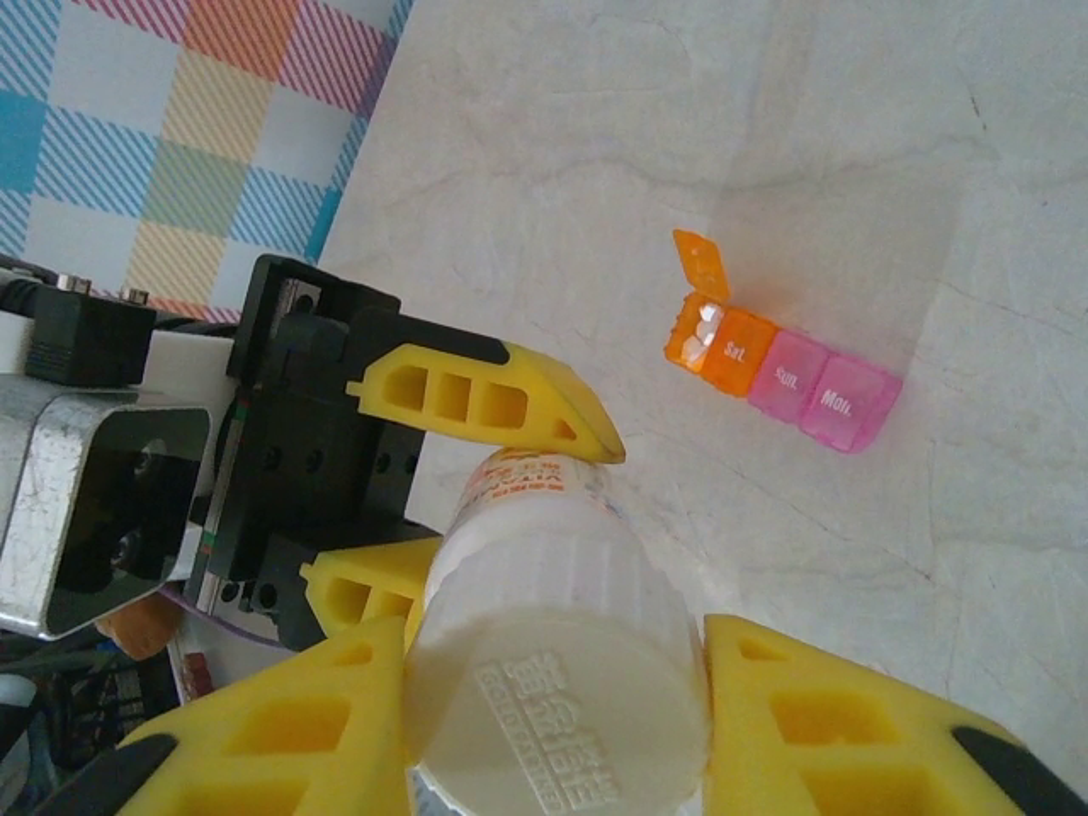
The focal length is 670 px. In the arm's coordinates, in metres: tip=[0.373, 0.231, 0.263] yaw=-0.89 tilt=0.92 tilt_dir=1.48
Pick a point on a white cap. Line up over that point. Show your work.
White cap: pixel (561, 697)
Where the gripper would land: (546, 662)
Gap right in the image ≈ 0.010 m
Gap up in the image ≈ -0.002 m
Image right, in the arm's axes = (cos(yaw), sin(yaw)) = (cos(-0.89), sin(-0.89)) = (0.629, -0.777)
Image up, in the arm's axes = (-sin(yaw), cos(yaw)) = (0.777, 0.629)
Move = gap right * image right + gap up * image up = 0.010 * (0.629, -0.777) + (-0.002) * (0.777, 0.629) = (0.005, -0.009) m
New position = tip + move = (0.373, 0.231) + (0.005, -0.009) = (0.378, 0.222) m
Length of the move = sqrt(0.005^2 + (-0.009)^2) = 0.010 m
Lined up already (within 0.02 m)? 0.010 < 0.02, so yes
